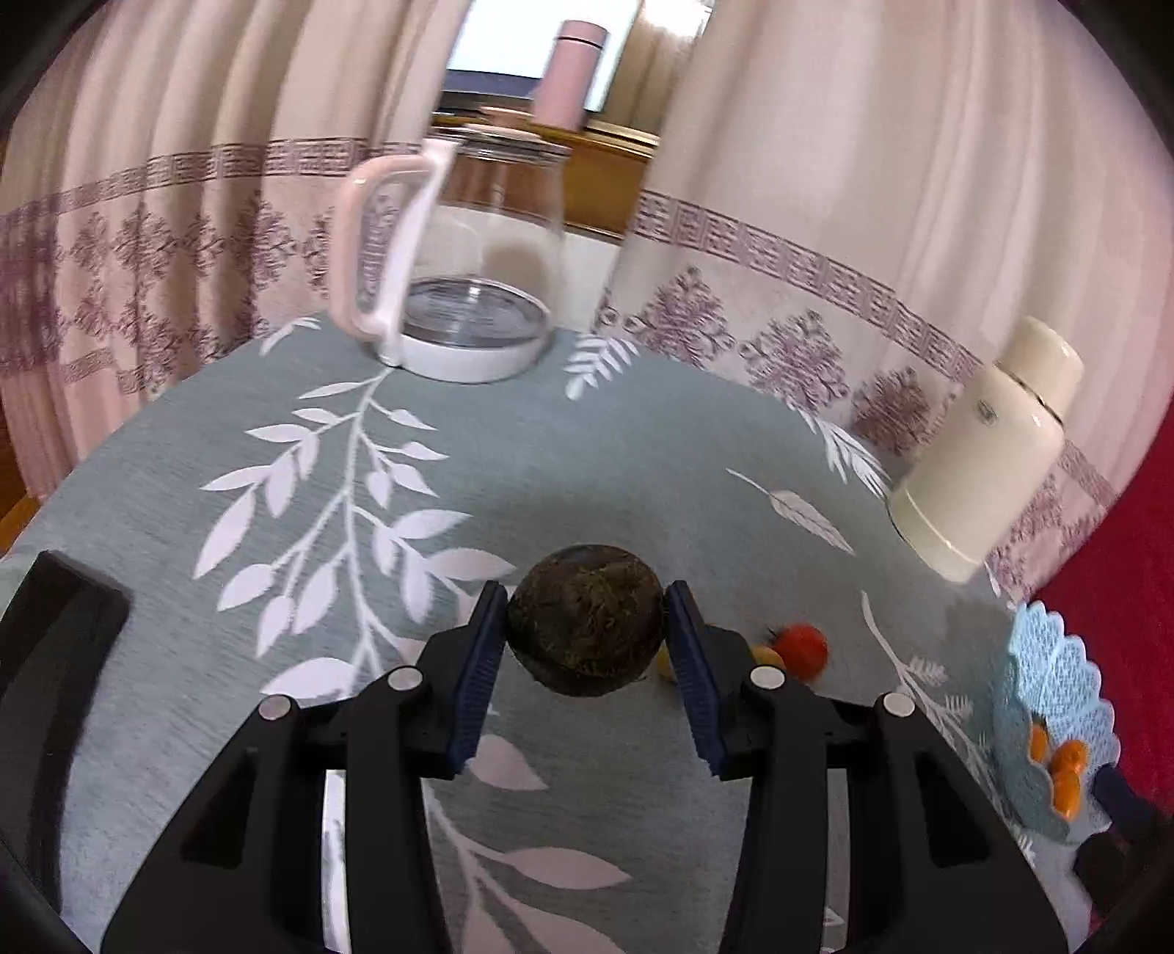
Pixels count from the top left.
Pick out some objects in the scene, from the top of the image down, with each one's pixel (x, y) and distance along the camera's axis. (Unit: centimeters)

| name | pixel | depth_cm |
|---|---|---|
| glass electric kettle | [468, 290] | 31.1 |
| orange fruit | [803, 649] | 18.5 |

